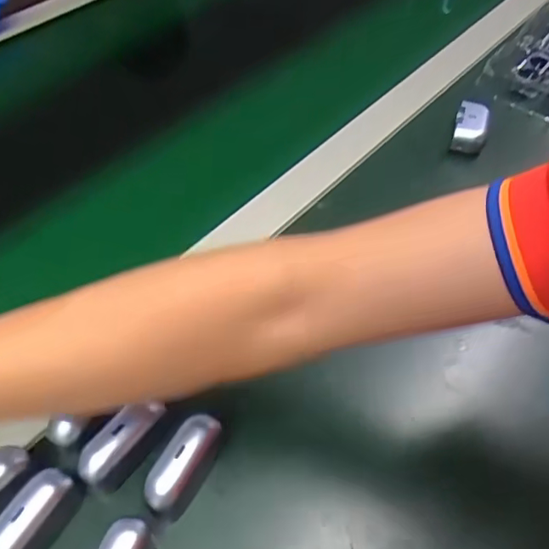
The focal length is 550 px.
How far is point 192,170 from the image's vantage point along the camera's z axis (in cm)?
97.7

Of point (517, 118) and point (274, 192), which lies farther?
point (517, 118)

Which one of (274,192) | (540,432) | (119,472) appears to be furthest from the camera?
(274,192)

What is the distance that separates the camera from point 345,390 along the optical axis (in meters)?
0.380

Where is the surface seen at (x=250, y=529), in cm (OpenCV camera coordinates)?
(-2.4, 25.0, 54.1)

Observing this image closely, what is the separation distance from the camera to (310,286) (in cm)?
24.9

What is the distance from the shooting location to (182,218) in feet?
3.607

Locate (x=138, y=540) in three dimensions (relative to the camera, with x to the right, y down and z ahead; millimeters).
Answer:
(-71, 138, 285)

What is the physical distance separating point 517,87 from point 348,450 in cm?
42.3

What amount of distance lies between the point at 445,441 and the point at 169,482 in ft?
0.642

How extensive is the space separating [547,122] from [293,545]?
49.5cm

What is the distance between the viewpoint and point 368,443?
1.274 ft

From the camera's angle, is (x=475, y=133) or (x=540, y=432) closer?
(x=540, y=432)

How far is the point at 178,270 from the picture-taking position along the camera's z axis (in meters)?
0.257

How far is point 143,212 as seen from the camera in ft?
3.417

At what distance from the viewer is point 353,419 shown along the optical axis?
1.262 ft

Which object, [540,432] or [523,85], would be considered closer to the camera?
[540,432]

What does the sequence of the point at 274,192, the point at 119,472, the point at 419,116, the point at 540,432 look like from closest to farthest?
the point at 119,472, the point at 540,432, the point at 274,192, the point at 419,116

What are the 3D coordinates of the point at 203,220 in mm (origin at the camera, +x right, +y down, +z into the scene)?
(-147, -112, 1143)

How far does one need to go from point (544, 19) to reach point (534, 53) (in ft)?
0.318

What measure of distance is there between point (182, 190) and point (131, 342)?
82.1 centimetres

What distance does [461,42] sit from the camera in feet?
2.104

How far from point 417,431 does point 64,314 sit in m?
0.258
